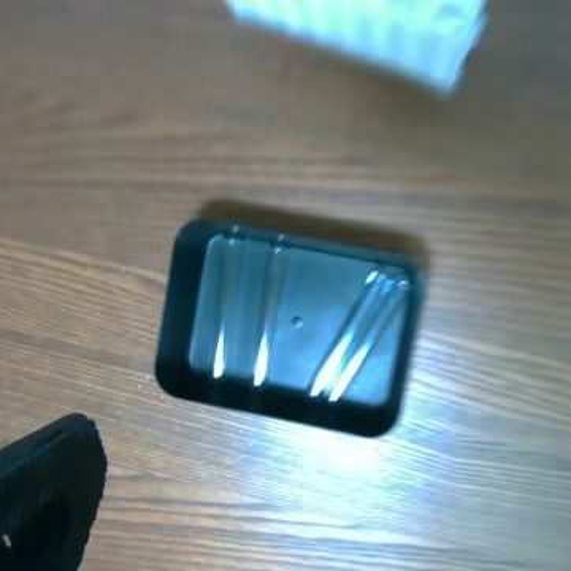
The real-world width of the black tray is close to 18.5 centimetres.
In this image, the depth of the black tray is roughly 38.8 centimetres.
